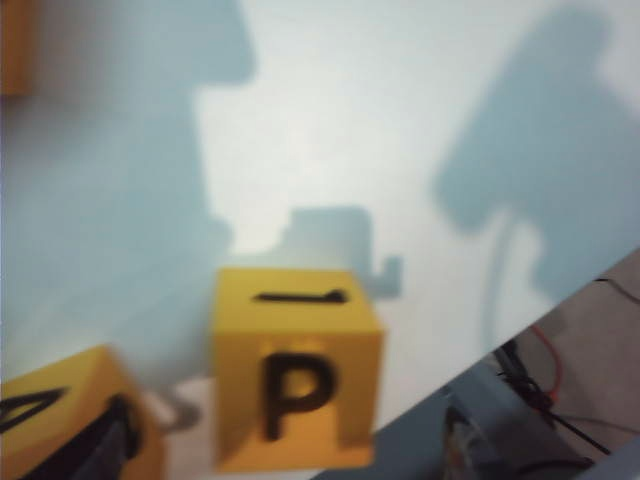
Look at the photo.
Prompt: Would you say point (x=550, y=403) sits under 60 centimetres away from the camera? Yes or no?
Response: no

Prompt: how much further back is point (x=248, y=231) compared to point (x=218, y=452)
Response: 3.1 centimetres

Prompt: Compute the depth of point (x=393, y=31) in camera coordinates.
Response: 15.4 centimetres

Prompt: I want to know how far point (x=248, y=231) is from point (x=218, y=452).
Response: 7.4 centimetres

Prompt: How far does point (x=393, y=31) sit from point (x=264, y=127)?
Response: 5.4 centimetres

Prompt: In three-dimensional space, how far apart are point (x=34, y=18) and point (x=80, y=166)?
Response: 4.4 centimetres

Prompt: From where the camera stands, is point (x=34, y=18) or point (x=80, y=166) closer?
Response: point (x=34, y=18)

